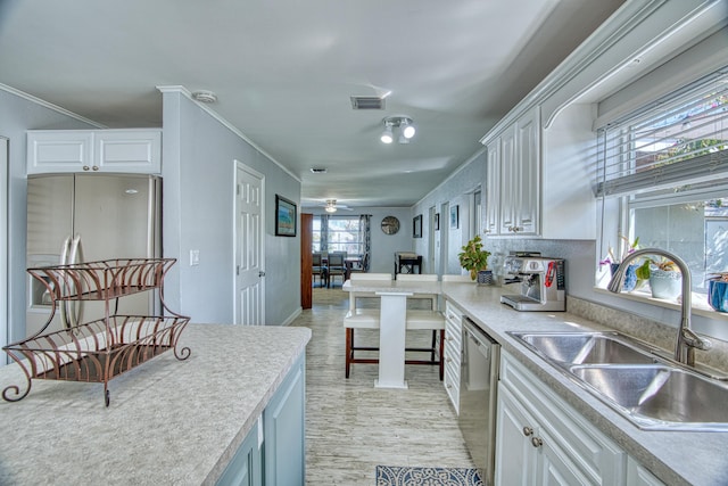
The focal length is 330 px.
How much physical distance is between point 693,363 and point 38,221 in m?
3.32

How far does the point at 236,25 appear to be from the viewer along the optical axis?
1.50 m

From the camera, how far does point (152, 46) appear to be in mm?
1681

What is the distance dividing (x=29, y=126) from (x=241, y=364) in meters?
2.59

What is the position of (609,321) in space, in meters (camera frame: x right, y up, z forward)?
(1.19, -0.38, 1.59)

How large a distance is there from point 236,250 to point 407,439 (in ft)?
6.99

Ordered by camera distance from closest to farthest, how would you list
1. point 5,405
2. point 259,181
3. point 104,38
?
point 5,405 → point 104,38 → point 259,181

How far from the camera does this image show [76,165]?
88.4 inches

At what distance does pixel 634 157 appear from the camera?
1.57 meters

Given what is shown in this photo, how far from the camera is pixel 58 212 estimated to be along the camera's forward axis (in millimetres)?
2031

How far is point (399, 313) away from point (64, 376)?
2.26 m

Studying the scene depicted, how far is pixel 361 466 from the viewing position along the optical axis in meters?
1.87

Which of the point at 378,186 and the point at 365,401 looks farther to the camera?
the point at 378,186

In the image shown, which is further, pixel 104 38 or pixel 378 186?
pixel 378 186

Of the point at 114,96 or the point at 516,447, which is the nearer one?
the point at 516,447

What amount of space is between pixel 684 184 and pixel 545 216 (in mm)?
560

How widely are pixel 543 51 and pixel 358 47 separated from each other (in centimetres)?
95

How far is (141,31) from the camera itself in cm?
156

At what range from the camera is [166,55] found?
1765 mm

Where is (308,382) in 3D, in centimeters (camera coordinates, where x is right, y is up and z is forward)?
(-49, -123, 288)

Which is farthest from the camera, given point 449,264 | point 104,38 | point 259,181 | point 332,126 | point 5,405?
point 449,264

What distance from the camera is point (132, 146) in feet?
7.23

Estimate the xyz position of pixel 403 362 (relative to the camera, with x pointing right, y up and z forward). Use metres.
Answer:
(0.34, -1.04, 2.84)
